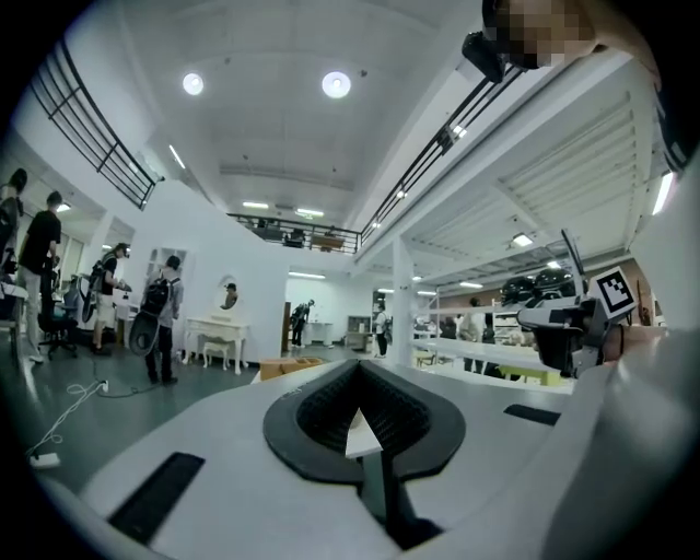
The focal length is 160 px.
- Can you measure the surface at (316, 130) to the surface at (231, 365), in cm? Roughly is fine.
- About 551 cm.
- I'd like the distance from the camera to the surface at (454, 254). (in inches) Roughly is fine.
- About 141 in.
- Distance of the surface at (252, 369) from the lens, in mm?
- About 2282 mm.
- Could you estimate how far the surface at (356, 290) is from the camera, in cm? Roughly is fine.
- About 550 cm.
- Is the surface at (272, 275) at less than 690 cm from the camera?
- Yes.
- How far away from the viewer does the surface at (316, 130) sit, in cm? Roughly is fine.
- About 340 cm.
